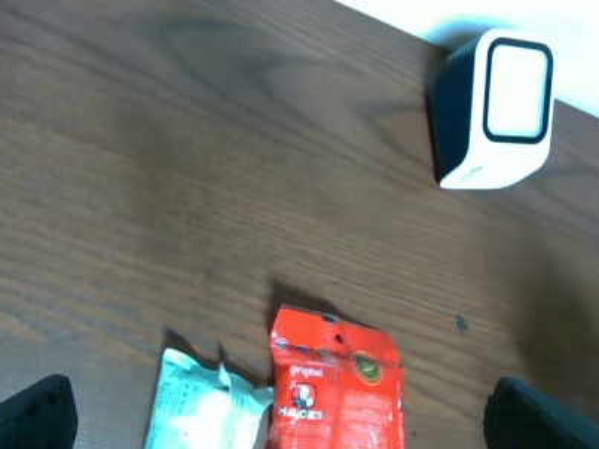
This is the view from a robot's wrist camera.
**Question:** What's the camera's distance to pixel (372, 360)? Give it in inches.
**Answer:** Estimated at 14.5 in.

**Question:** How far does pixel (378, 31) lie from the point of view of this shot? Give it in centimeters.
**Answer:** Close to 47.4 cm.

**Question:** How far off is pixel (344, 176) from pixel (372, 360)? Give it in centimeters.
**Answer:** Estimated: 15.7 cm.

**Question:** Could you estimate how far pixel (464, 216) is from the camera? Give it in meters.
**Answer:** Around 0.464 m.

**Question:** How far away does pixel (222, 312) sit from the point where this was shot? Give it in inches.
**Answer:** Approximately 14.2 in.

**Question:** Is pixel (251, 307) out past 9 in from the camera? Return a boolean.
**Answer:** true

